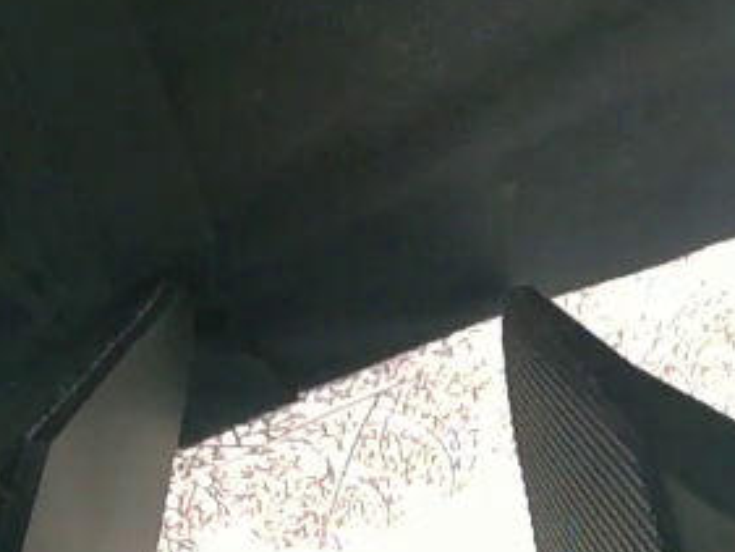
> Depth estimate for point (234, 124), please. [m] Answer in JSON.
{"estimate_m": 0.13}
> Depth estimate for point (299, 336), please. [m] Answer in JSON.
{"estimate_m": 0.16}
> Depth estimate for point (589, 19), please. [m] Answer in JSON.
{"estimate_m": 0.13}
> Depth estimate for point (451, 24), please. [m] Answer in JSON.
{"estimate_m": 0.13}
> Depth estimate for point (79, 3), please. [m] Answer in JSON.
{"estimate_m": 0.12}
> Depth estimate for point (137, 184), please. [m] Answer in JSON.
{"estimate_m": 0.14}
